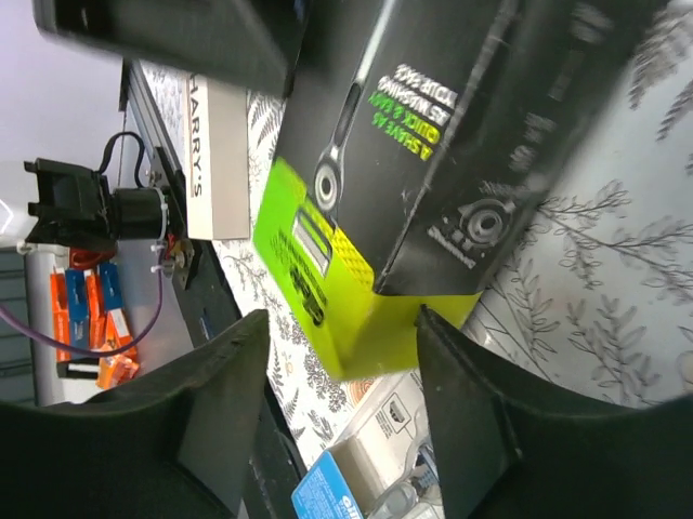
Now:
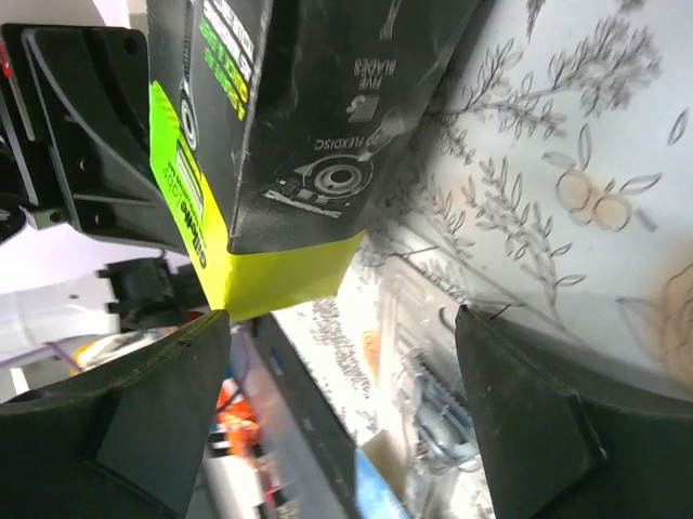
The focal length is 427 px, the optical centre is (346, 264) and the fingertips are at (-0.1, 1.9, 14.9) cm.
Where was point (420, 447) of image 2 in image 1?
[413, 472]
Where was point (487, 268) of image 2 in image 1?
[559, 377]
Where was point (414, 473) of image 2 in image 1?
[399, 493]
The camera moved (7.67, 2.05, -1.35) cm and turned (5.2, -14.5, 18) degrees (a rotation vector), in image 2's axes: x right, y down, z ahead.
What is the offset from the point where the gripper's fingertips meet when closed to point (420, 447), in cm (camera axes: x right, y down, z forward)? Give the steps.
Match in image 1: (413, 472)
Lens distortion: small
With the camera's turn undone = (413, 472) rotated by (-5.2, 14.5, -18) degrees = (616, 491)
Shift in x = 616 - 420 = 196 px
Pixels from centre = 616 - 346 = 270 px
Depth = (focal length * move right - pixels from centre * move ahead) / shift = (427 * 7.67 - 270 * (-1.35)) / 196 = (3275.09 - (-364.5)) / 196 = 3639.59 / 196 = 18.6 cm
Right of the camera = (x - centre x) * depth / focal length = (420 - 346) * 18.6 / 427 = 3.2 cm
Down from the camera = (y - centre y) * depth / focal length = (447 - 264) * 18.6 / 427 = 8.0 cm
From the fingertips = (right, down, depth) - fingertips = (3.2, 8.0, 18.6) - (-0.1, 1.9, 14.9) = (3.3, 6.1, 3.7) cm
Between the fingers? no
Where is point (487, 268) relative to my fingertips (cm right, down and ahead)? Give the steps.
Match in image 1: (559, 377)
Lens distortion: small
With the camera's turn undone = (559, 377) rotated by (-5.2, 14.5, -18) degrees = (763, 338)
Shift in x = 763 - 487 = 276 px
Pixels from centre = 763 - 346 = 417 px
Depth = (focal length * move right - pixels from centre * move ahead) / shift = (427 * 7.67 - 417 * (-1.35)) / 276 = (3275.09 - (-562.95)) / 276 = 3838.04 / 276 = 13.9 cm
Right of the camera = (x - centre x) * depth / focal length = (487 - 346) * 13.9 / 427 = 4.6 cm
Down from the camera = (y - centre y) * depth / focal length = (268 - 264) * 13.9 / 427 = 0.1 cm
From the fingertips = (right, down, depth) - fingertips = (4.6, 0.1, 13.9) - (-0.1, 1.9, 14.9) = (4.7, -1.8, -1.0) cm
Between the fingers? no
